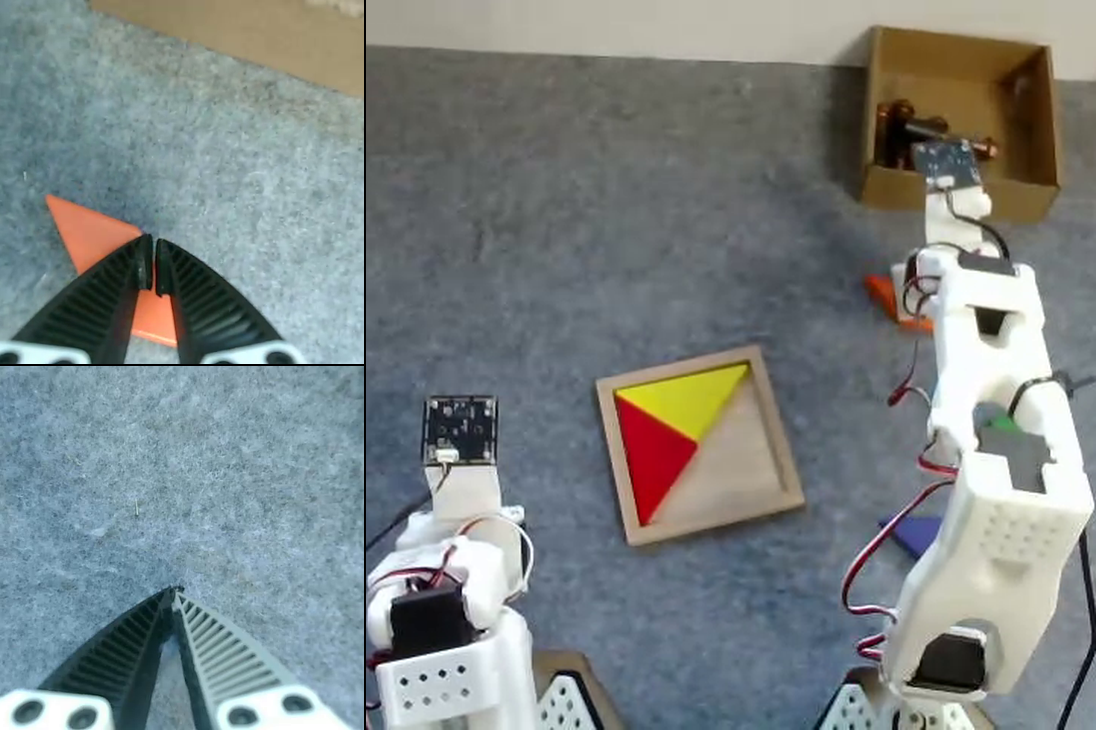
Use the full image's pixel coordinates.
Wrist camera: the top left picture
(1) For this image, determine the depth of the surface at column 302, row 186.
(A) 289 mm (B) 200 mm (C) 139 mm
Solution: C
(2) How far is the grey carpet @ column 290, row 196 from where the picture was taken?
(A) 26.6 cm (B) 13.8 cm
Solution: B
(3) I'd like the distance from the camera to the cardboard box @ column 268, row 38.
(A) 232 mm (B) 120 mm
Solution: B
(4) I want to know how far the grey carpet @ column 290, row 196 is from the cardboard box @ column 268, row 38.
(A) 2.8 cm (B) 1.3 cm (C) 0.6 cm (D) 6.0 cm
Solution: D
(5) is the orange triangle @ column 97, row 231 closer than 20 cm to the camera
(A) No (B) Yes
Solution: B
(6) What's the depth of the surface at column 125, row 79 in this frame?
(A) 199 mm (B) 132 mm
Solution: B
